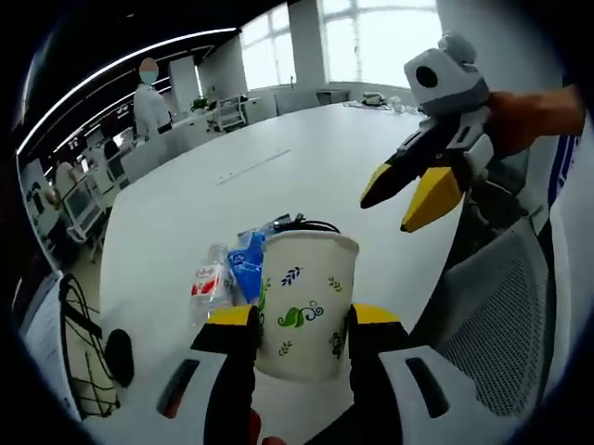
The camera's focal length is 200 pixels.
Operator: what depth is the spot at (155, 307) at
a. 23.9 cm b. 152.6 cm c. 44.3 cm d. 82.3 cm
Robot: a
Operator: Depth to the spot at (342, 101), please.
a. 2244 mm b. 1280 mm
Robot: a
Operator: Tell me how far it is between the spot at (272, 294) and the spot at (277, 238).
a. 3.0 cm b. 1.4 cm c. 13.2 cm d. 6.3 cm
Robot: a
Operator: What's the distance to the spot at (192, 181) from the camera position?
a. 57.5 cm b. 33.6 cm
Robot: a
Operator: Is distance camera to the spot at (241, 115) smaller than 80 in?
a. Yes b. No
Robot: b
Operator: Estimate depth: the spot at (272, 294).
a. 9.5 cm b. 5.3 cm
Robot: a
